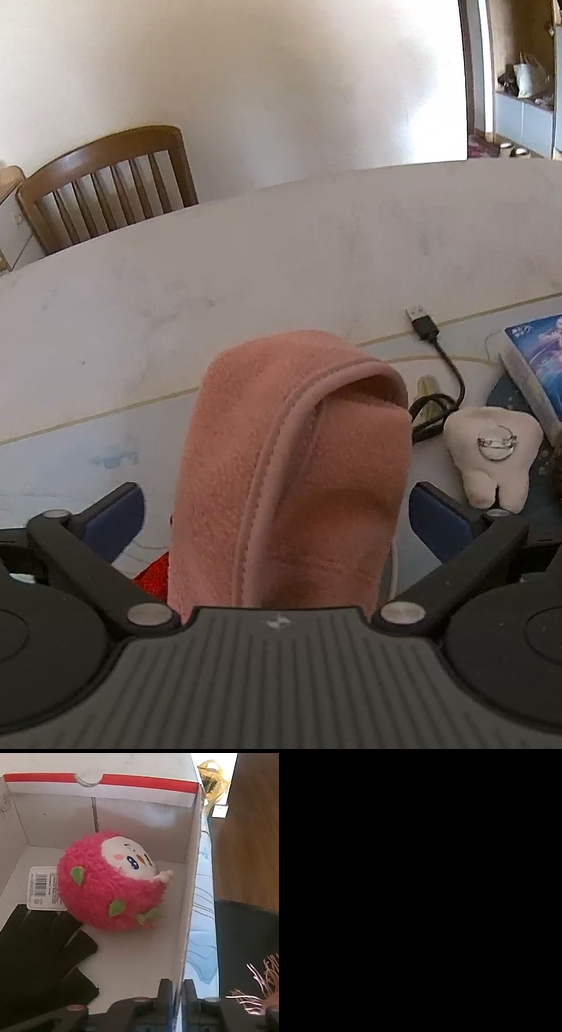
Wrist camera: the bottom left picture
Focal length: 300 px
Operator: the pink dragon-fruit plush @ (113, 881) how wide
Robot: My estimate is 9.5 centimetres.
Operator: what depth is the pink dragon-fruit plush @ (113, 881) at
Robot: Approximately 22.7 centimetres.
